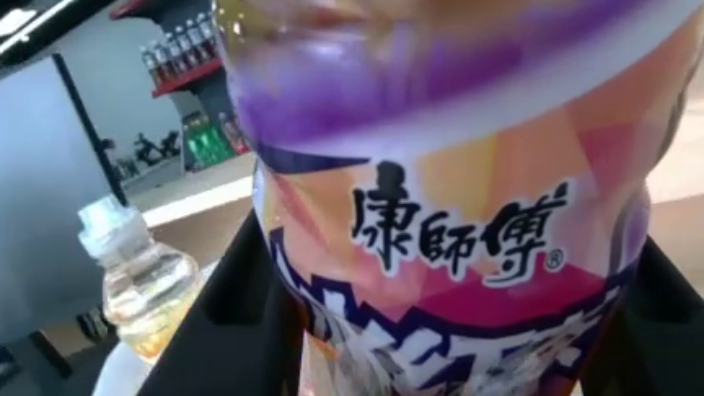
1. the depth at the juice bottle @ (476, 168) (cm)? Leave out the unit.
5.7
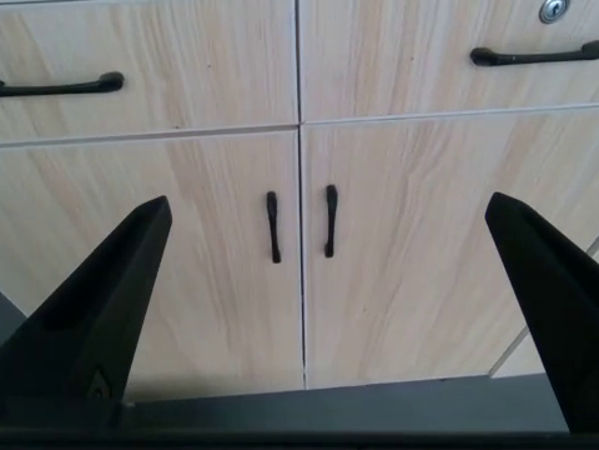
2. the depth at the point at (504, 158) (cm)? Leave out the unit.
48.7
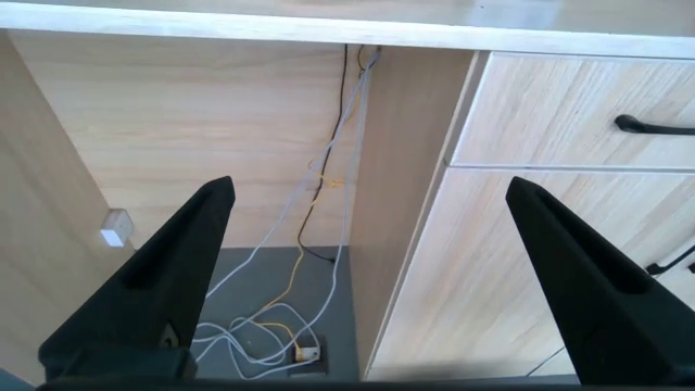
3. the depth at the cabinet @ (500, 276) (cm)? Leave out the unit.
56.0
